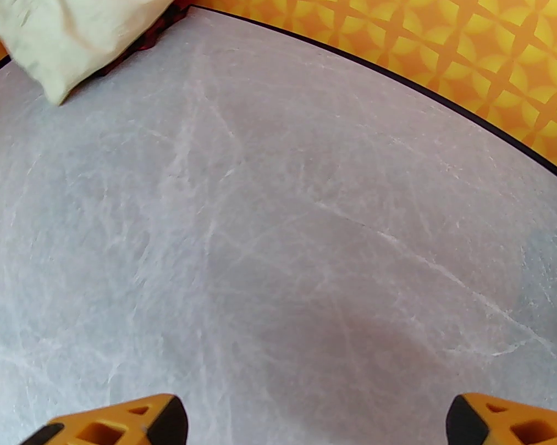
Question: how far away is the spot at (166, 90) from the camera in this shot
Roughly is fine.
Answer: 16 in

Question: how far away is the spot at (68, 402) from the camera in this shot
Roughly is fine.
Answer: 8 in

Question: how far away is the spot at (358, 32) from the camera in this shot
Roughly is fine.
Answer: 17 in

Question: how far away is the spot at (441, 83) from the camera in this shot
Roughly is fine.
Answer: 16 in

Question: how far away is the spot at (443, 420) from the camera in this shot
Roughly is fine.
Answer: 9 in

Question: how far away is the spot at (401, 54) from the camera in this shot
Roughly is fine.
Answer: 16 in

